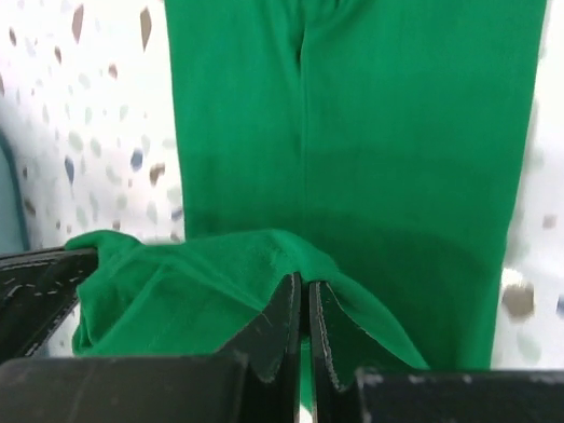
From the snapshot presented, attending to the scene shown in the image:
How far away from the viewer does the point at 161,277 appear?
0.704 ft

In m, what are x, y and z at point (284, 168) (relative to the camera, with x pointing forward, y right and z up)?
(0.249, 0.002, 0.024)

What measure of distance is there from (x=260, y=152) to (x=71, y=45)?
19.2 cm

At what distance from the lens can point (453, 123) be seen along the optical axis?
0.626 ft

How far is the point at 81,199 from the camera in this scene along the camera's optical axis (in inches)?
14.54

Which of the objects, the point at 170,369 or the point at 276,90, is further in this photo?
the point at 276,90

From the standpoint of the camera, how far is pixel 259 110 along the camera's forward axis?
9.85 inches

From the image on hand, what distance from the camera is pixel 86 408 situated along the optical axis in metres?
0.032

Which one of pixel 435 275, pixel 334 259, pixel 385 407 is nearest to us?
pixel 385 407

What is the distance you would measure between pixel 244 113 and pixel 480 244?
0.151 metres

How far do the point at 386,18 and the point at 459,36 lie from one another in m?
0.036

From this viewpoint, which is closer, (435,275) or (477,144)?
(477,144)

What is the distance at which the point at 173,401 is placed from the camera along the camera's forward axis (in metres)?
0.032

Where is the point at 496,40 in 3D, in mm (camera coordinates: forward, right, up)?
(176, 91, 72)

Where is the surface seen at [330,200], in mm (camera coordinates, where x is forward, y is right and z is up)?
(234, 27, 6)

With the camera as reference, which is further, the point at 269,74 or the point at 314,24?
the point at 269,74

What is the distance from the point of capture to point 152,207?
1.056 feet

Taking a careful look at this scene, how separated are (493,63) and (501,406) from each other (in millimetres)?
183

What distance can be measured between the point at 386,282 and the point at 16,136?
14.46 inches

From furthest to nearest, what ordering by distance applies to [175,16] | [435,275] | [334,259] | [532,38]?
[175,16], [334,259], [435,275], [532,38]

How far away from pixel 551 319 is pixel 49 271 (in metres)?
0.234

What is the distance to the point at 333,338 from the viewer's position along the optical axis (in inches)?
3.45

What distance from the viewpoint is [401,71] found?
199mm
